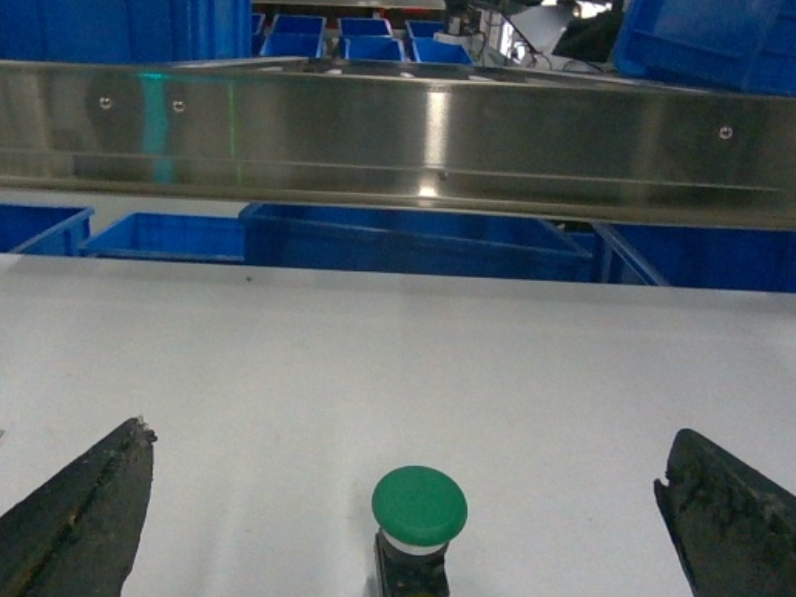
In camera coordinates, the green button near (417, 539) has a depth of 9.2 inches.
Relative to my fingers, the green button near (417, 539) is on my right.
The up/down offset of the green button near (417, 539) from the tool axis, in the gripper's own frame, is 4.9 inches down.
